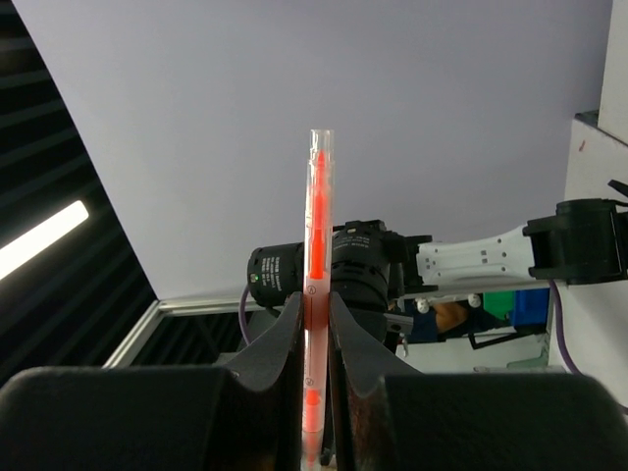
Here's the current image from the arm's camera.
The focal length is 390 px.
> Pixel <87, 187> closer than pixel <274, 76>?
No
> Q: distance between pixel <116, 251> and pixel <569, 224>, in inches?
107.1
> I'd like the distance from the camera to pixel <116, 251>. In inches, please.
101.0
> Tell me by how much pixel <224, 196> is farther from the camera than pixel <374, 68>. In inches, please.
6.8
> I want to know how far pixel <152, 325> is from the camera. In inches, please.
36.8
